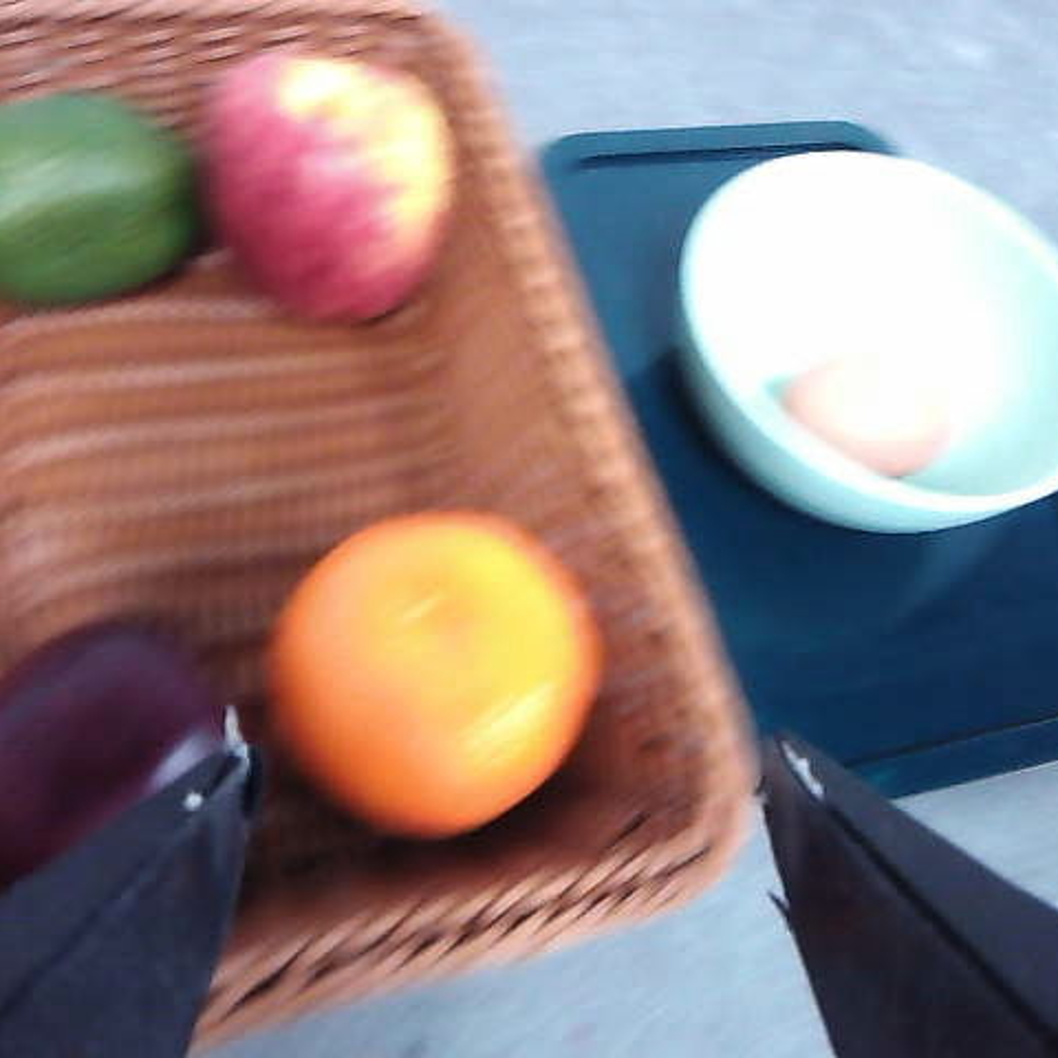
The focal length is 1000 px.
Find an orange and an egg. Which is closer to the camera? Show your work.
Orange: pixel (435, 660), depth ≈ 22.4 cm
Egg: pixel (876, 406), depth ≈ 35.7 cm
Comparison: 22.4 < 35.7
Closer to the camera: orange
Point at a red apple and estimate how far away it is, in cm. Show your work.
Location: (327, 148)
Edges: (310, 316), (340, 60)
Span in the image = sqrt((340 - 310)^2 + (316 - 60)^2) = 258 px
Actual span ≈ 7.5 cm
Distance from the camera = focal length * actual span / span in the image = 1000 * 7.5 / 258 = 29.1 cm
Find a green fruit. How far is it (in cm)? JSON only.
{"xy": [58, 199], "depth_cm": 27.5}
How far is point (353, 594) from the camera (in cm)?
23.2
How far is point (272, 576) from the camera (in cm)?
29.0
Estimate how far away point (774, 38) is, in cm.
46.4
